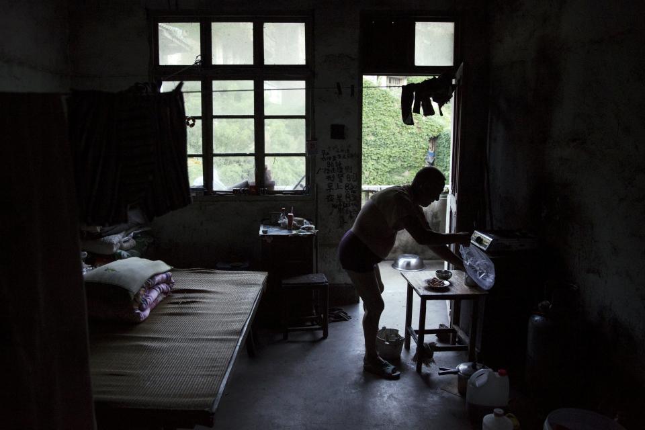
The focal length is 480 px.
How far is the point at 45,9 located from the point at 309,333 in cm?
447

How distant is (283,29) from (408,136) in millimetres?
5772

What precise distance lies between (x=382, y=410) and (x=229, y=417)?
1.12 m

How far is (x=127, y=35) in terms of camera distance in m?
5.55

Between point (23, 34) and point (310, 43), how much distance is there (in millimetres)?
3001

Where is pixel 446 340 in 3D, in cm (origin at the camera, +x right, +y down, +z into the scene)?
(122, 124, 468)

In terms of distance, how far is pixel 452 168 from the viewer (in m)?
5.30

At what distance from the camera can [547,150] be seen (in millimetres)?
4090

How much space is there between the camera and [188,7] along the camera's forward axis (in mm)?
5508

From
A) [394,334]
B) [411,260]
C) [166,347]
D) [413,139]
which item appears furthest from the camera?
[413,139]

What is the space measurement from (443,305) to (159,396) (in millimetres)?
4051

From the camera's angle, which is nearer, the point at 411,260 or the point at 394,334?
the point at 394,334

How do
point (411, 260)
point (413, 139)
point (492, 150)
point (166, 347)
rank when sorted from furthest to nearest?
point (413, 139) → point (411, 260) → point (492, 150) → point (166, 347)

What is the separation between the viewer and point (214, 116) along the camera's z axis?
18.7ft

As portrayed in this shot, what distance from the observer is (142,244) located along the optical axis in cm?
545

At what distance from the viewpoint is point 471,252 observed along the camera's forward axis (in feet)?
14.0

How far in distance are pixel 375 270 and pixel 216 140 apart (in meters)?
2.66

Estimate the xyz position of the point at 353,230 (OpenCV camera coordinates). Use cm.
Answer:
(26, 13, 400)

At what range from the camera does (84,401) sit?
6.29 feet

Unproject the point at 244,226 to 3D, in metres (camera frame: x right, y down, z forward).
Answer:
(-0.95, 0.14, 5.83)

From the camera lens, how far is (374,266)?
4.02m

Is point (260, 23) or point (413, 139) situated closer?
point (260, 23)

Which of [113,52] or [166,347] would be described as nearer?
[166,347]
